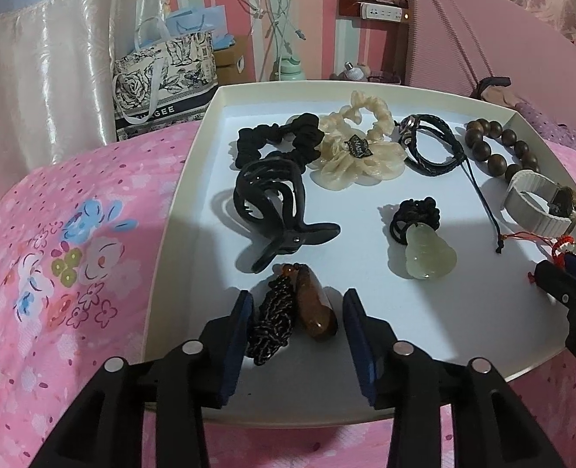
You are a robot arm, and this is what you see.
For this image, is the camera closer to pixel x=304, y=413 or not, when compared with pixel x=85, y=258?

yes

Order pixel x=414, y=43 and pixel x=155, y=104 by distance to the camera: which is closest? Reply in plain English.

The nearer to the camera, of pixel x=414, y=43 and pixel x=155, y=104, is pixel x=155, y=104.

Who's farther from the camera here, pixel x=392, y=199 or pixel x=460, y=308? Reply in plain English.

Comparing how far pixel x=392, y=199 and pixel x=460, y=308 are from the camera, the farther is pixel x=392, y=199.

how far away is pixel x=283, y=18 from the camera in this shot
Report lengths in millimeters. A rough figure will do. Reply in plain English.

Along the camera's viewing axis, pixel x=283, y=18 is 675 mm out.

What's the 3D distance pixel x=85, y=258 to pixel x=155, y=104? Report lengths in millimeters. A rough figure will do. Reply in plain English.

The distance of pixel x=85, y=258 from pixel x=155, y=104 is about 434 mm.

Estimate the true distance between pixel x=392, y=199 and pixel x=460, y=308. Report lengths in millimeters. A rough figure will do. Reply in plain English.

The real-world distance between pixel x=392, y=199 and pixel x=460, y=308 is approximately 82 mm.

